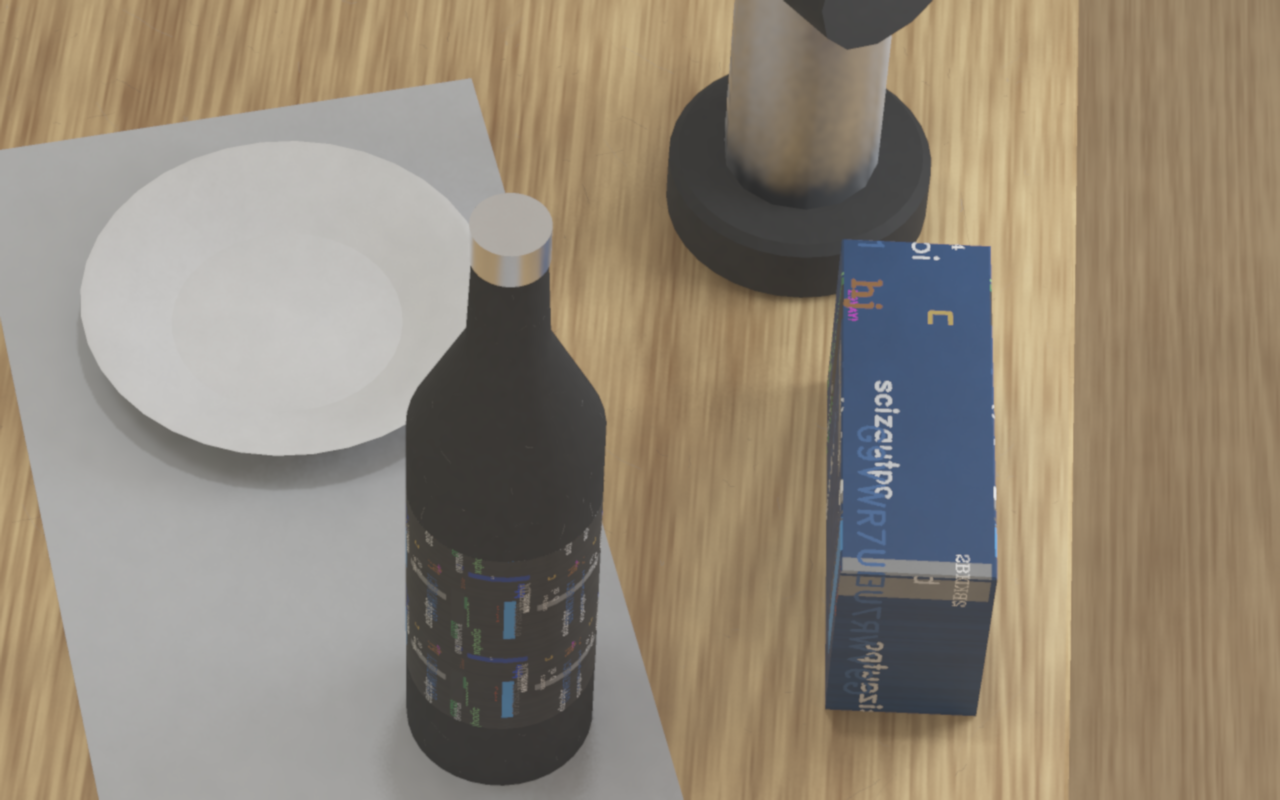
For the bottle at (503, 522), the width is 0.07 m.
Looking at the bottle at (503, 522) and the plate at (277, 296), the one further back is the plate.
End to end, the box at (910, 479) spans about 0.20 m.
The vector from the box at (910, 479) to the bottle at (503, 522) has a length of 0.20 m.
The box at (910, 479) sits 1.93 m from the camera.
